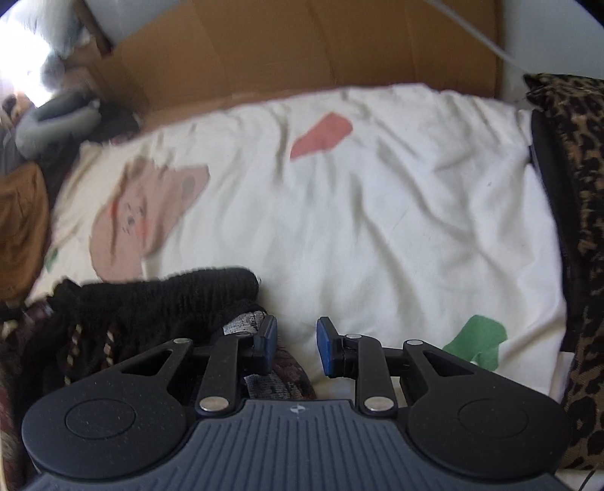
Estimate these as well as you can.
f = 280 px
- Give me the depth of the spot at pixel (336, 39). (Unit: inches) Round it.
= 11
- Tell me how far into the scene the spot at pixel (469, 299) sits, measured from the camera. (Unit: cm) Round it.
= 15
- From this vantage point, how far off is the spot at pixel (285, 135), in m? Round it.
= 0.29
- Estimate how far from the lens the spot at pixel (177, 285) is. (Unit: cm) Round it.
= 16
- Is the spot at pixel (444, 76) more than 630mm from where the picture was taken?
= no
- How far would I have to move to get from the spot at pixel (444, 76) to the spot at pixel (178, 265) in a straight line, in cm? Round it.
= 37
